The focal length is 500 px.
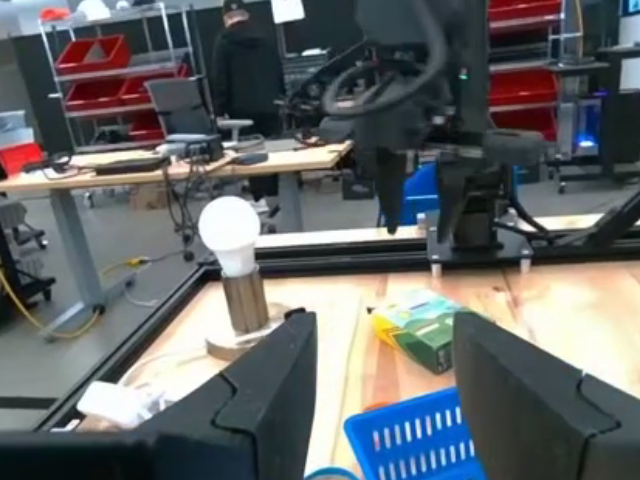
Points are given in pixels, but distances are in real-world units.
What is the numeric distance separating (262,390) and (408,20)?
0.300 meters

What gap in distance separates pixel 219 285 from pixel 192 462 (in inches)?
25.58

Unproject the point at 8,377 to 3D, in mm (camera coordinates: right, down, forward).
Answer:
(-1358, 600, 2221)

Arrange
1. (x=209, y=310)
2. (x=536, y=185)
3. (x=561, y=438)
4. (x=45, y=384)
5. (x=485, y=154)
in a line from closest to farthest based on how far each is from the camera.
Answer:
(x=561, y=438), (x=485, y=154), (x=209, y=310), (x=45, y=384), (x=536, y=185)

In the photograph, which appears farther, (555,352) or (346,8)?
(346,8)

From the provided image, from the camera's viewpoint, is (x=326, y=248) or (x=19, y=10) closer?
(x=326, y=248)

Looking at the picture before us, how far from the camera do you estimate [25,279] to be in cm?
282.6

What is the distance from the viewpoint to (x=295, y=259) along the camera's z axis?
705 millimetres

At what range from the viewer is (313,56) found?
4.226m

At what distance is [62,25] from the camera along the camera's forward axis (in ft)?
15.185

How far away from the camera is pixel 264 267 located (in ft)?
2.253

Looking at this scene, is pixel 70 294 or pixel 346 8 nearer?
pixel 70 294

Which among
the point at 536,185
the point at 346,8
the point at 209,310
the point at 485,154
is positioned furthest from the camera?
the point at 346,8

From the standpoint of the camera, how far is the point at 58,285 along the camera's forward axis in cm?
309.0

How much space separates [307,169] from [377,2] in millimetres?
1543

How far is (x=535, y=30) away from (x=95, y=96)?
3823 mm

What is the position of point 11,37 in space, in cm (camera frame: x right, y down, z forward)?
(-277.5, -182.2, 464.6)

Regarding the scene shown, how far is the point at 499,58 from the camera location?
387.9 cm

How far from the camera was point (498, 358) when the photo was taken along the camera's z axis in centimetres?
8.0

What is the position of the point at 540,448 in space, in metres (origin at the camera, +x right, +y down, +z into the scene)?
(0.030, 0.029, 0.067)

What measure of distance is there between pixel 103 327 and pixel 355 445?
2563 mm

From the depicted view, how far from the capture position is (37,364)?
7.509 feet

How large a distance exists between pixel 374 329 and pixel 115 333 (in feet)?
7.441
